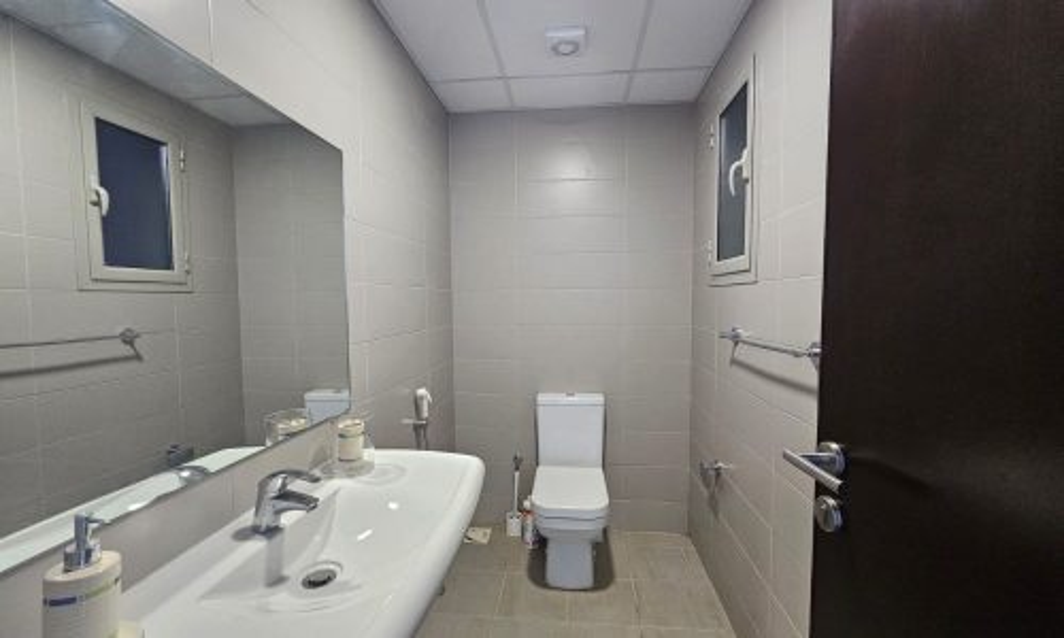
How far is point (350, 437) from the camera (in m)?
1.235
